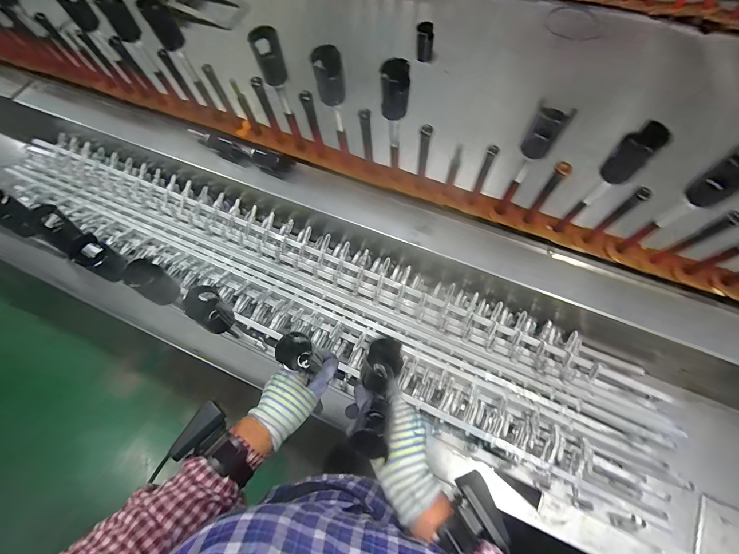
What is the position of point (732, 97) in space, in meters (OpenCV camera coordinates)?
(0.787, -0.389, 0.715)

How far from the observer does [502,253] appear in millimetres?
632

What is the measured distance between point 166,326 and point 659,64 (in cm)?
141.8

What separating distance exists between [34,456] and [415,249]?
6.638ft

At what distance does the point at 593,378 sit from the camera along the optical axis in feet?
1.907

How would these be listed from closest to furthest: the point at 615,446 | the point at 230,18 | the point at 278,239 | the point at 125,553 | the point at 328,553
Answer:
the point at 328,553
the point at 125,553
the point at 615,446
the point at 278,239
the point at 230,18

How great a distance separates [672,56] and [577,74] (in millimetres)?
193

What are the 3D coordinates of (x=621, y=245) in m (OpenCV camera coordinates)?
(0.407, -0.051, 0.532)

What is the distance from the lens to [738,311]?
55.2 centimetres

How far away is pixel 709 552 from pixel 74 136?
1.616 metres

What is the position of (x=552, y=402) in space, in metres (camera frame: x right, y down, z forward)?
(0.330, 0.225, 0.594)

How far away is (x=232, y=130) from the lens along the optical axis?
72.6 cm

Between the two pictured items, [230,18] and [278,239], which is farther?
[230,18]

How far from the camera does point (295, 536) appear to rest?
25.0 cm

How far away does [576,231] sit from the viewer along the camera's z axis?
563 mm

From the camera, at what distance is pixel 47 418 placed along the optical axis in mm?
1524

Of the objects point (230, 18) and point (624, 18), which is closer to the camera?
point (624, 18)

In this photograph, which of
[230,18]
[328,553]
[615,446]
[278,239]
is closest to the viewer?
[328,553]

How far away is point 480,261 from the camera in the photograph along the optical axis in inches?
25.60

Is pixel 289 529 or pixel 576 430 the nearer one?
pixel 289 529

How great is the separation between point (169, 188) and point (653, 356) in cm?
110.4

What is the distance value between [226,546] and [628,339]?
2.300 ft

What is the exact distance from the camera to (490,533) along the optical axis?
1.114 feet
